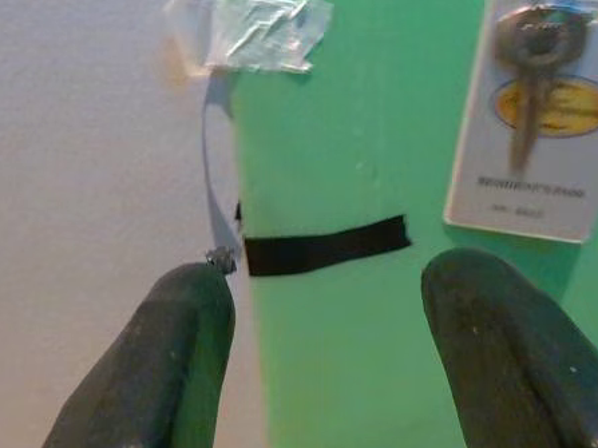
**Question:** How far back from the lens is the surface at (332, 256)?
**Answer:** 21.4 centimeters

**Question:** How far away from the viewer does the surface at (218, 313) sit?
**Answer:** 8.7 centimeters

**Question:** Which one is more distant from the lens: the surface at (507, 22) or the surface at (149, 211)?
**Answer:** the surface at (149, 211)

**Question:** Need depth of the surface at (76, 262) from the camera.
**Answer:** 21.1 centimeters

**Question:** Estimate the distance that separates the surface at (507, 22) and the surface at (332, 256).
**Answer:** 10.1 centimeters

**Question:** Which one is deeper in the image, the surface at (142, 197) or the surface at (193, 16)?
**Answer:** the surface at (142, 197)

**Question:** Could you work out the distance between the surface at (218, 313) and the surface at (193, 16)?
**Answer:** 11.4 centimeters

